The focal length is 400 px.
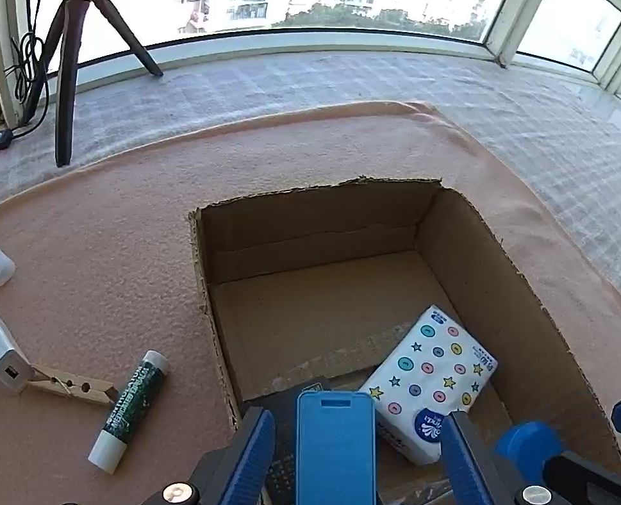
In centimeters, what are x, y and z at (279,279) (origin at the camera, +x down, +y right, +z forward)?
(1.7, -2.0, 25.2)

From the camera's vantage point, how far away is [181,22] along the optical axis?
45.9cm

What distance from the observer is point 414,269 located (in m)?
0.274

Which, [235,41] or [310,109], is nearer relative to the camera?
[310,109]

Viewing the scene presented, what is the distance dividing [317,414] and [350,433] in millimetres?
16

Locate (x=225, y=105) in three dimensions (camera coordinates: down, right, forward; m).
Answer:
(-0.162, -0.095, 0.406)

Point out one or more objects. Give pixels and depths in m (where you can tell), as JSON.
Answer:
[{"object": "wooden clothespin", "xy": [71, 384], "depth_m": 0.183}, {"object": "green glue stick", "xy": [128, 411], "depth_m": 0.175}, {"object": "blue phone stand", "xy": [334, 475], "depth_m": 0.131}, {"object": "blue round lid", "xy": [527, 445]}, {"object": "cardboard box", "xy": [503, 259], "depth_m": 0.216}, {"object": "tripod", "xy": [74, 48], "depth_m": 0.282}]

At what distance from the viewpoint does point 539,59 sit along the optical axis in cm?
86.4

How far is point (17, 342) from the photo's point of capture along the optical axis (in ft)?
0.653

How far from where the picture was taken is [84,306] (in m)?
0.225

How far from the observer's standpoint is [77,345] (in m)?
0.207

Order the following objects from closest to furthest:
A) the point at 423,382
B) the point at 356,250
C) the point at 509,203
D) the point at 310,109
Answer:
the point at 423,382
the point at 356,250
the point at 509,203
the point at 310,109

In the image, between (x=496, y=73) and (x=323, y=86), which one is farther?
(x=496, y=73)

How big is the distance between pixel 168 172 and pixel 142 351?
0.533ft

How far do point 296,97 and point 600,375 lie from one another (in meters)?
0.421

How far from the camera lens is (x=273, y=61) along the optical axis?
1.658 ft

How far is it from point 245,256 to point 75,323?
11.9 cm

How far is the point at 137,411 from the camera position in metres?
0.178
